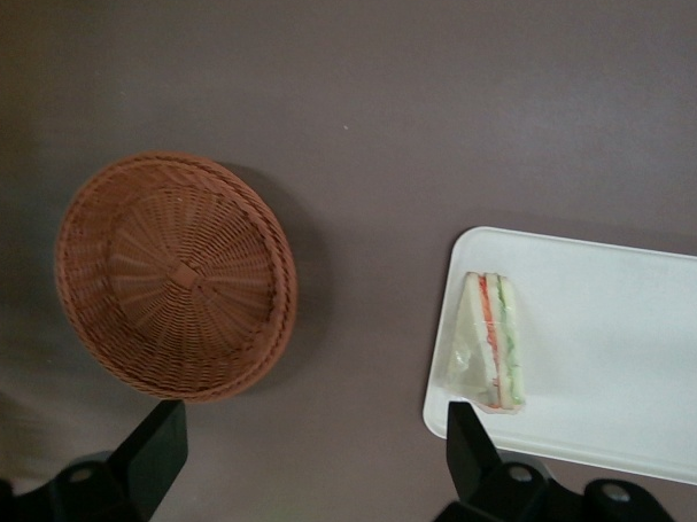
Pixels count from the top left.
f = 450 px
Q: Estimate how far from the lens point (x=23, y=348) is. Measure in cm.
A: 61.7 centimeters
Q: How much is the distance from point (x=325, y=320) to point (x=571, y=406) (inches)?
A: 12.1 inches
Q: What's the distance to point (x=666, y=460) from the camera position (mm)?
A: 514 millimeters
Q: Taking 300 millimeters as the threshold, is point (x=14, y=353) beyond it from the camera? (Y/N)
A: Y
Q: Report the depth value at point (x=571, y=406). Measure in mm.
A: 518 millimeters
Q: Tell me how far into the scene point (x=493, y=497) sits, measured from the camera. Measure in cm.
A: 9.4 centimeters
